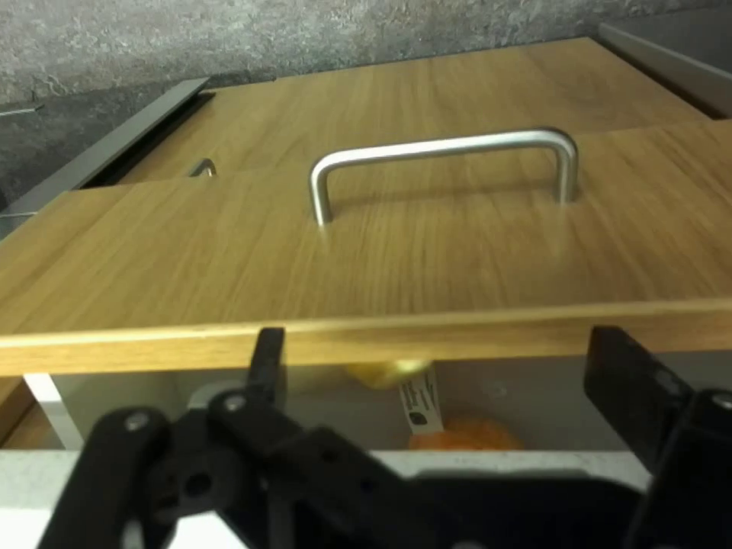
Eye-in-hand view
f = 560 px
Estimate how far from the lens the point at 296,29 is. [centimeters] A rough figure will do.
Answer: 94 centimeters
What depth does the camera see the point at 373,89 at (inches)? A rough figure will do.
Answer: 29 inches
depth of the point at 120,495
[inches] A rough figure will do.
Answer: 3 inches
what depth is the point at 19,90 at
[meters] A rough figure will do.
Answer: 1.03 meters
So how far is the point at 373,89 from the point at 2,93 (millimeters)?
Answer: 779 millimeters
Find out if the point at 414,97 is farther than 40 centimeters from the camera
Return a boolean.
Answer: true
